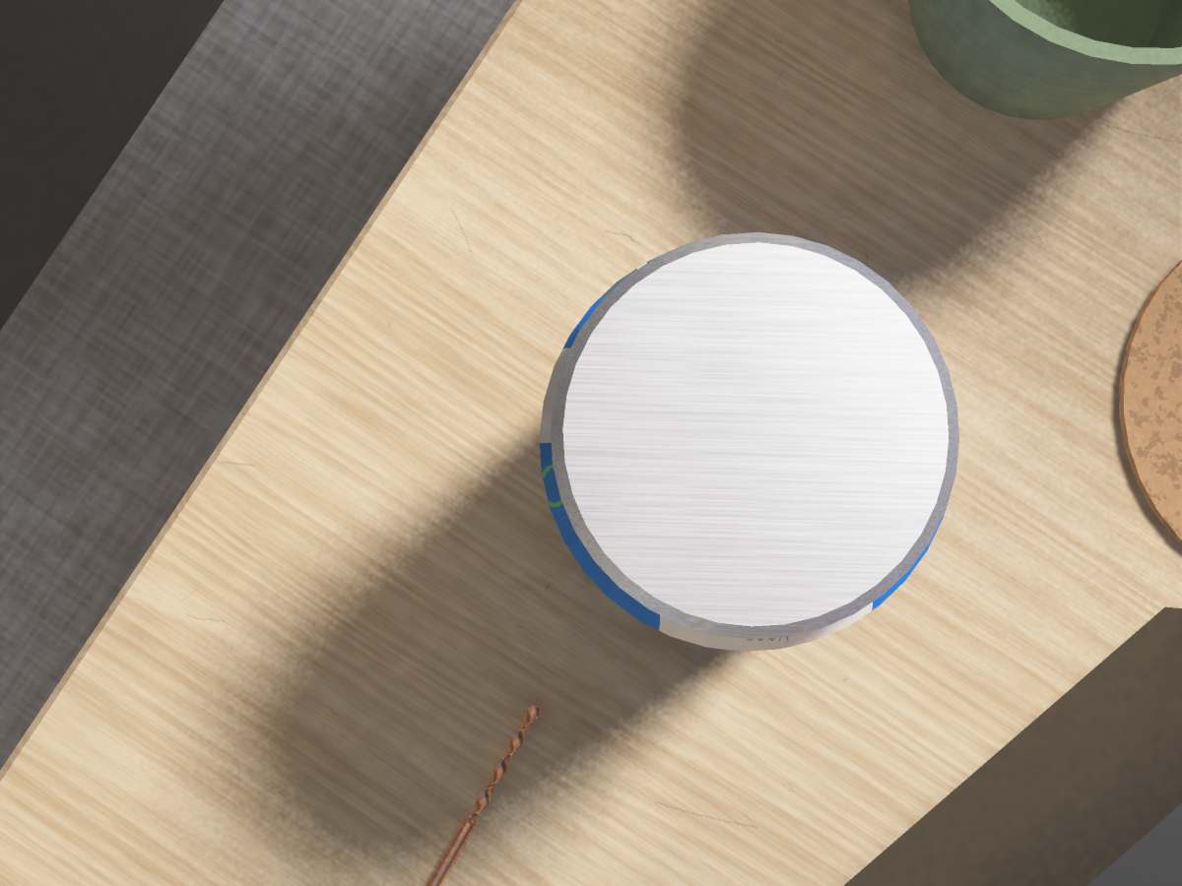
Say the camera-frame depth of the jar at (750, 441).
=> The depth is 27.2 centimetres.
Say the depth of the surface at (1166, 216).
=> The depth is 40.9 centimetres.
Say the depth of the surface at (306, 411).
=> The depth is 41.2 centimetres.
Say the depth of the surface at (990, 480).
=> The depth is 40.6 centimetres.
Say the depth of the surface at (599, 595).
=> The depth is 40.7 centimetres.
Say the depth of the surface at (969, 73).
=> The depth is 38.6 centimetres.
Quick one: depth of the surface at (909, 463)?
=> I'd estimate 27.1 centimetres.
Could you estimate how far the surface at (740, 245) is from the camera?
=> Its depth is about 27.4 centimetres.
